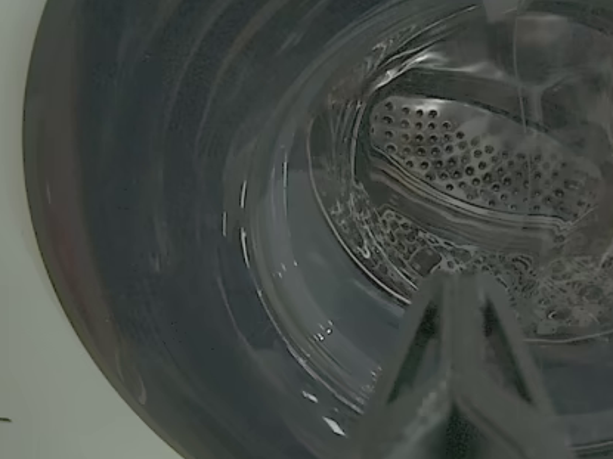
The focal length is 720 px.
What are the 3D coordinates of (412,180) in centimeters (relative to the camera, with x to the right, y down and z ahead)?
(6.2, -2.8, 41.2)

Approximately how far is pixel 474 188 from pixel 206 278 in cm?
16.0

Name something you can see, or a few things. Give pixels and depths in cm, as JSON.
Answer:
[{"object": "washer door", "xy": [533, 2], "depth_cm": 32.0}]

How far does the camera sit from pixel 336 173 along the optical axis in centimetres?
41.0

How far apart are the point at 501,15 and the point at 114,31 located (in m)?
0.175

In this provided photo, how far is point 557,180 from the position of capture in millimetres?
384

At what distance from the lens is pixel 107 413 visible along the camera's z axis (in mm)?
530

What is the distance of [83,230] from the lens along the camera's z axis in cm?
39.7

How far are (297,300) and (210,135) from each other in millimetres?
117

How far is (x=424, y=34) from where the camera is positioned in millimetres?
355

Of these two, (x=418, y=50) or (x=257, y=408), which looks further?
(x=257, y=408)

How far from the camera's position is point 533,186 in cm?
39.1

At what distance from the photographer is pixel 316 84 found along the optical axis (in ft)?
1.228

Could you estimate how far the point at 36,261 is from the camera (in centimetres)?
46.2

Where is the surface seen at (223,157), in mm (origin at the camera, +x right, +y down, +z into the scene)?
(-40, -37, 384)

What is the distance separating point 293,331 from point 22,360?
7.77 inches

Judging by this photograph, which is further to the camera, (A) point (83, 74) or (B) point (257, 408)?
(B) point (257, 408)
